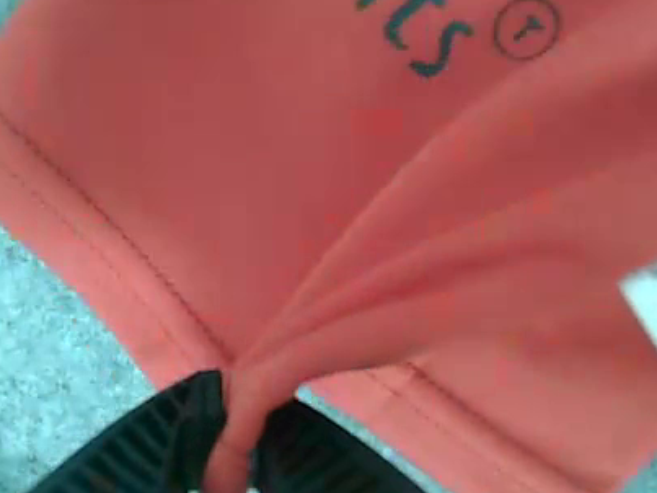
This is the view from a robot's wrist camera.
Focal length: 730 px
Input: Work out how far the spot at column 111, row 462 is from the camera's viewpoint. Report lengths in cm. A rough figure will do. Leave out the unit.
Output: 10
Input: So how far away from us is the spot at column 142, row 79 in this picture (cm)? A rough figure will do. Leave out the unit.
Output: 14
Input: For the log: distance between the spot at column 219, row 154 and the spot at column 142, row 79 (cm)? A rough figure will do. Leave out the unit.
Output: 2
